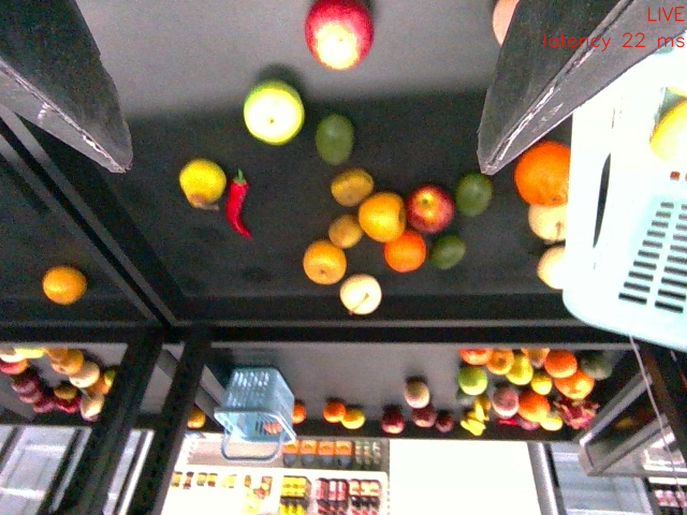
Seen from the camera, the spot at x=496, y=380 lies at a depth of 57.8 inches.
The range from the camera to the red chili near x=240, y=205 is 31.5 inches.
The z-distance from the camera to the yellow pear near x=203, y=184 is 28.2 inches.
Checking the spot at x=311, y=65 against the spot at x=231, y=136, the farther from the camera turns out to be the spot at x=231, y=136.
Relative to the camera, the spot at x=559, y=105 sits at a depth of 3.0 inches.
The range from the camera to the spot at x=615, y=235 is 18.3 inches.
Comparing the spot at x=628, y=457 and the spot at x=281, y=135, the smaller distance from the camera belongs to the spot at x=281, y=135.
